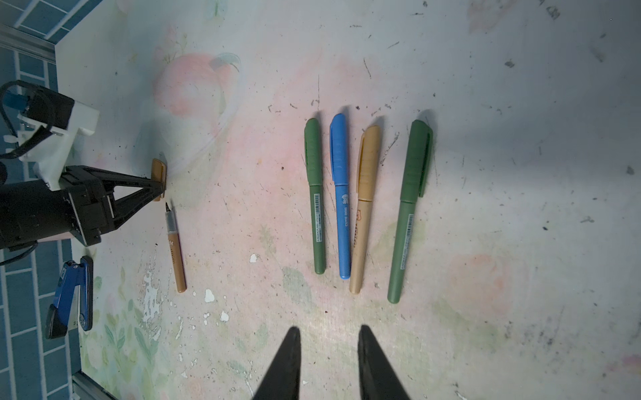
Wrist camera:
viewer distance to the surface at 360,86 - 20.0 cm
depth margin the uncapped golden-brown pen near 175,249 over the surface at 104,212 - 7.8 cm
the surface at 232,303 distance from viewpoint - 28.8 cm
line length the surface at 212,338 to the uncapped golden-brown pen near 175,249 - 12.8 cm
